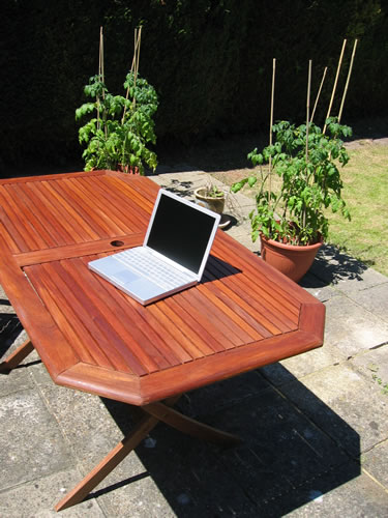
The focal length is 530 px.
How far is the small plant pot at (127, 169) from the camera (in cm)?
553.5
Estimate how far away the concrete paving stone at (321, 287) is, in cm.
506.4
